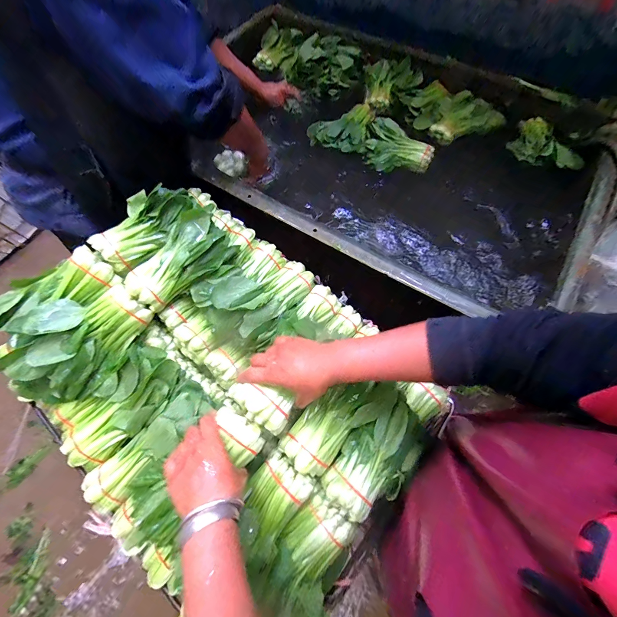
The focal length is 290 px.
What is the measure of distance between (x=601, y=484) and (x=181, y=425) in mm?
508

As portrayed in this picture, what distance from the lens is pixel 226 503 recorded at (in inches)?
13.32

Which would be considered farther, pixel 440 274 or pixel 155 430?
pixel 440 274

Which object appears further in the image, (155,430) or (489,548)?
(155,430)

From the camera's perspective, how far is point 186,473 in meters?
0.38

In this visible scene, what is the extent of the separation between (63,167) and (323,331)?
630 mm

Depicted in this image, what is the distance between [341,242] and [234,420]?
1.477 feet

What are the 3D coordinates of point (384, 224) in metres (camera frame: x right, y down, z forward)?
(0.196, -0.218, 0.759)

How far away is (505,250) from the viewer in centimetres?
71.9

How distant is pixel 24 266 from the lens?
1719mm

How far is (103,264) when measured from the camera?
572 millimetres

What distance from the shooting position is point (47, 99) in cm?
51.7

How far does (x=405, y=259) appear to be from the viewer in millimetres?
721

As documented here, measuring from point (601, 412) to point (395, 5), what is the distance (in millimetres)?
1306

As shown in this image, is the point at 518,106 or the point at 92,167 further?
the point at 518,106

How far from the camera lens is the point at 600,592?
151 millimetres

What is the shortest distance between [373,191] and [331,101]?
39.8cm

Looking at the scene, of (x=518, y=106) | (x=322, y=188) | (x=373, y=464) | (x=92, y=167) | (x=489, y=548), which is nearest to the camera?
(x=489, y=548)

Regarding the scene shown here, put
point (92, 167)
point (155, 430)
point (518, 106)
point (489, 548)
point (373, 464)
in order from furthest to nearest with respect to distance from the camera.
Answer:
point (518, 106) > point (92, 167) > point (155, 430) > point (373, 464) > point (489, 548)

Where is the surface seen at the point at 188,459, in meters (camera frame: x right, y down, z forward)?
(-0.160, 0.201, 0.391)

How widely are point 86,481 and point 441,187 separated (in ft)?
3.43

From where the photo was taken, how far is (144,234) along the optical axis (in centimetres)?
59.6

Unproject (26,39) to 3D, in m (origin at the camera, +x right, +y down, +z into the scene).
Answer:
(-0.433, -0.412, 0.451)
